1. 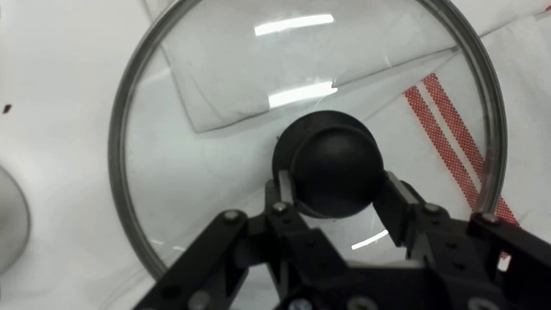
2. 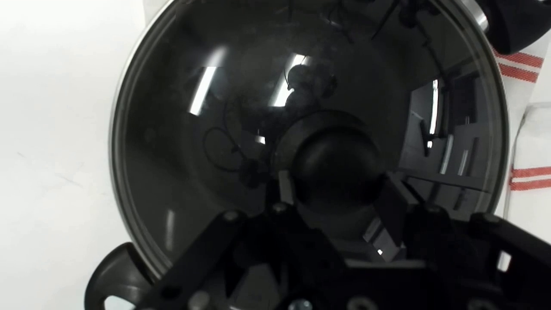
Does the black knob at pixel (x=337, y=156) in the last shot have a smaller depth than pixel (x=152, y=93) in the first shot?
Yes.
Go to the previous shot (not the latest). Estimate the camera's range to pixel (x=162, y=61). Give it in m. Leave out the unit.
0.200
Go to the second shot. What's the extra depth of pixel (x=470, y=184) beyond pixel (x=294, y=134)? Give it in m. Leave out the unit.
0.062
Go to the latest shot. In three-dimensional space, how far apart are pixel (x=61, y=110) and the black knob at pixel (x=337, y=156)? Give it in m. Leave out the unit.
0.276
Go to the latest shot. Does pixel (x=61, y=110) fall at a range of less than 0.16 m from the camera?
No.
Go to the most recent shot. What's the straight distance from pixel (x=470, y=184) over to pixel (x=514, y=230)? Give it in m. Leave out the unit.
0.134
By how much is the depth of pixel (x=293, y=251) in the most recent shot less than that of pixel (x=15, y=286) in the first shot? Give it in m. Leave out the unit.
0.113
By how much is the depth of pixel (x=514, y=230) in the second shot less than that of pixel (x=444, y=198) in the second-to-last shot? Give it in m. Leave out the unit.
0.113
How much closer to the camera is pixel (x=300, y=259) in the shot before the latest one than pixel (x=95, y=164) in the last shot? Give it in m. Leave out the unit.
0.220
